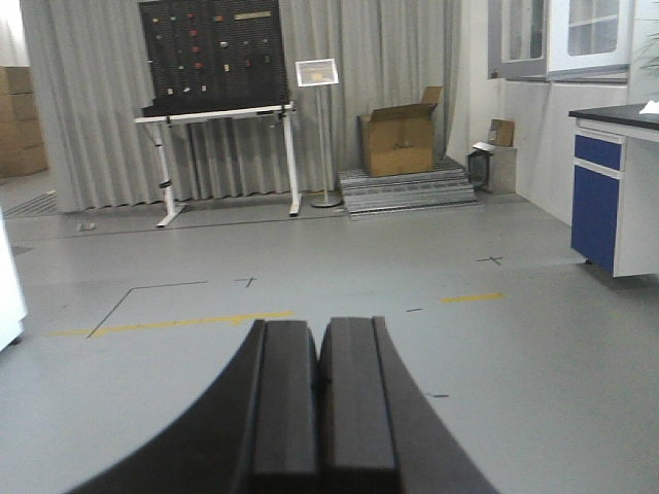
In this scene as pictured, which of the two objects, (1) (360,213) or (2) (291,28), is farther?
(2) (291,28)

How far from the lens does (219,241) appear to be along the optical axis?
3436 mm

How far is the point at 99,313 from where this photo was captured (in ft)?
8.187

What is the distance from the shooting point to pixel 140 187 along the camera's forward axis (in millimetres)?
4586

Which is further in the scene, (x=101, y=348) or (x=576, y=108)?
(x=576, y=108)

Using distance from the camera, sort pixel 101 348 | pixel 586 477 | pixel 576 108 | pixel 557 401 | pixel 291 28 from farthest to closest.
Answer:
pixel 291 28 > pixel 576 108 > pixel 101 348 > pixel 557 401 > pixel 586 477

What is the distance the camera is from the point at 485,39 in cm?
410.1

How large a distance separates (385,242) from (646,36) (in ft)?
5.412

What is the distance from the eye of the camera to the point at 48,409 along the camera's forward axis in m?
1.763

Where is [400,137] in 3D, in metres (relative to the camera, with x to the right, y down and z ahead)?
(0.626, -0.669, 3.900)

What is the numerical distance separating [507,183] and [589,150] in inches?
67.68

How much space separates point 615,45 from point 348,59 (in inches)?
91.86

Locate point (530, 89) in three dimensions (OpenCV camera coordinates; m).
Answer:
(1.469, -0.938, 3.535)

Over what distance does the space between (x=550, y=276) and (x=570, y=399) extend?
0.981 metres

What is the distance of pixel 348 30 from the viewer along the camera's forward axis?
4229 millimetres

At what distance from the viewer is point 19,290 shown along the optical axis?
2297 millimetres

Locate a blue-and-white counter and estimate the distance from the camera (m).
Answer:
[618,197], 2.079 m

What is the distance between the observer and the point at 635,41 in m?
2.312
